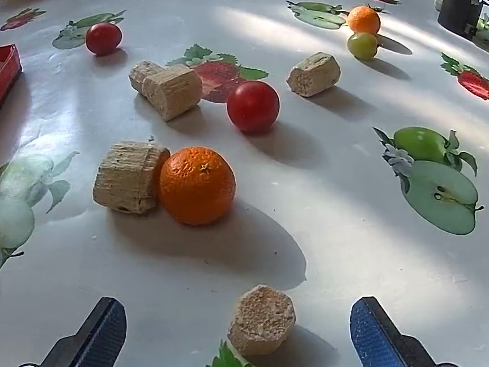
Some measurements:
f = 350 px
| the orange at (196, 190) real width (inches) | 1.4 |
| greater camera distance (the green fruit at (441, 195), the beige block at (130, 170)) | green fruit |
